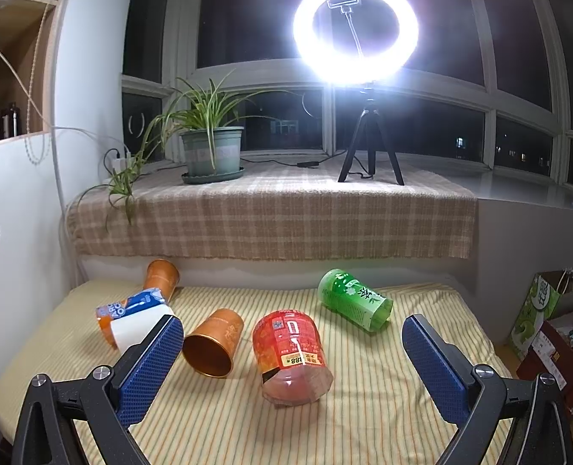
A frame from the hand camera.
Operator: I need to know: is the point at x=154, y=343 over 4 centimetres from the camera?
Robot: Yep
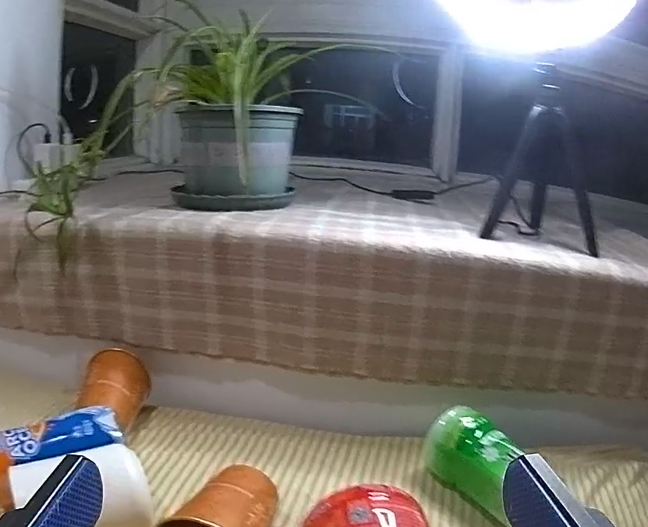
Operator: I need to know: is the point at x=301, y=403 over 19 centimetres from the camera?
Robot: Yep
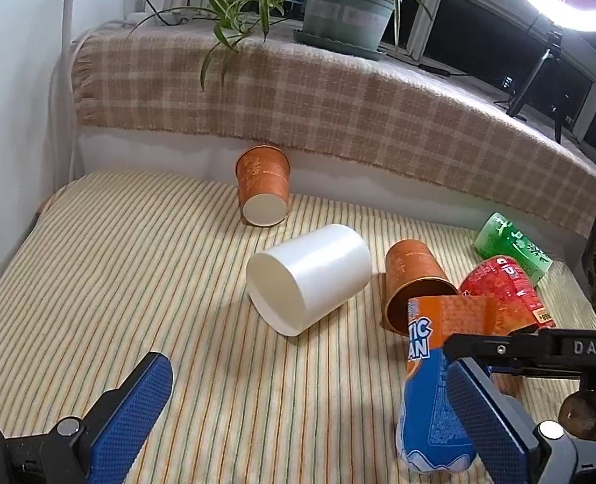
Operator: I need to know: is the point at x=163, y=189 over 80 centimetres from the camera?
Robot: Nope
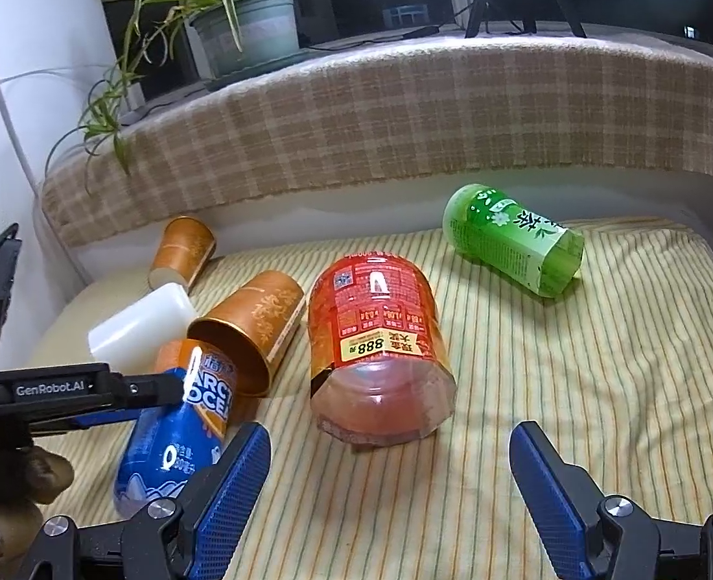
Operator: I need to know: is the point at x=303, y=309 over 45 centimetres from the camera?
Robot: Nope
